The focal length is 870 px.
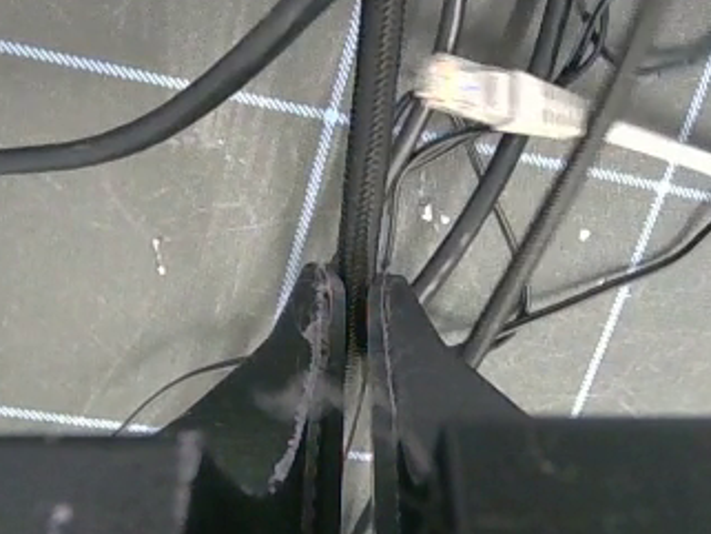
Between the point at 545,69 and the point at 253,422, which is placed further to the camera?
the point at 545,69

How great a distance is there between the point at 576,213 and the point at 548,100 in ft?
0.131

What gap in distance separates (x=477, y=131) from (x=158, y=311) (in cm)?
10.5

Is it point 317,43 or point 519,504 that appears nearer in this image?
point 519,504

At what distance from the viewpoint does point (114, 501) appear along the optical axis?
0.033 metres

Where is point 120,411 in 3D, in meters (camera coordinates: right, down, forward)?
(-0.071, 0.043, 0.268)

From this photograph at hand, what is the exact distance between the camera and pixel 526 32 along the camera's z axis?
234 millimetres

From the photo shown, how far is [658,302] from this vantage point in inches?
10.94

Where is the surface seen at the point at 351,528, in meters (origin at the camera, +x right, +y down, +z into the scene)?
(-0.001, 0.083, 0.285)

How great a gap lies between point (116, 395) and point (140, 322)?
1.02 inches

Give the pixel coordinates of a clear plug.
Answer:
[503,100]

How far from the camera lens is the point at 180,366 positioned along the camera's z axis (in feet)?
0.868

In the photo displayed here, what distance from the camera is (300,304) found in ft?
0.419

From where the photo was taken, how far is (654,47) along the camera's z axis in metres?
0.241

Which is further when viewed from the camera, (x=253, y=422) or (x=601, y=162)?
(x=601, y=162)

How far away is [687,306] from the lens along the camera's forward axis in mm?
280

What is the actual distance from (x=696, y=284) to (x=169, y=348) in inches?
6.53

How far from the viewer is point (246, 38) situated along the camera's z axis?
7.92 inches
